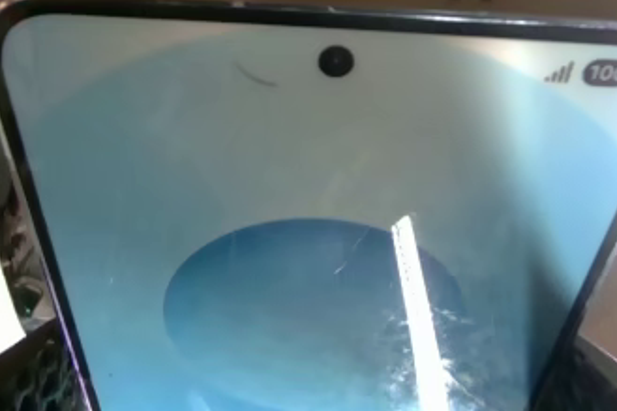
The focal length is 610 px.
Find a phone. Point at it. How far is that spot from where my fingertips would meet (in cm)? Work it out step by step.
Where the fingertips would meet: at (306, 350), depth ≈ 9.5 cm
Phone: at (334, 173), depth ≈ 6.7 cm
Ahead = object depth - fingertip depth = 6.7 - 9.5 = -2.8 cm
Right of the fingertips ≈ 0.3 cm
Down from the fingertips ≈ -2.9 cm
Straight-line distance = √(ahead² + right² + down²) = √((-2.8)² + 0.3² + (-2.9)²) = 4.0 cm
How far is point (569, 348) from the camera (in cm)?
8.2
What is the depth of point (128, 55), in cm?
6.1
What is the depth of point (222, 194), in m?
0.07
